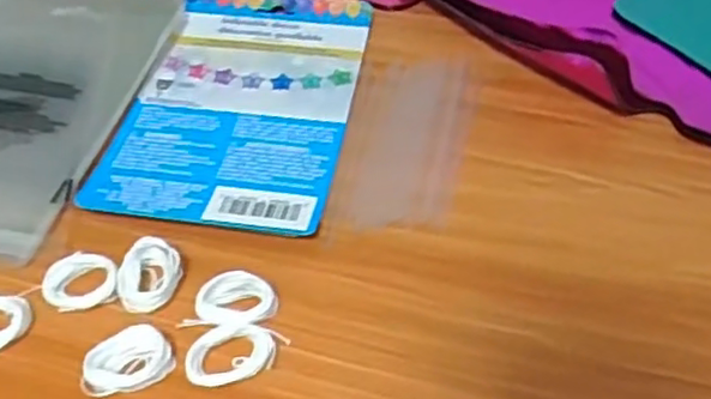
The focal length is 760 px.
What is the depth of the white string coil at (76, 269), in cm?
33.5
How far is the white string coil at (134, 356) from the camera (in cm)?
30.8
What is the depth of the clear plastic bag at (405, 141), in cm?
39.2
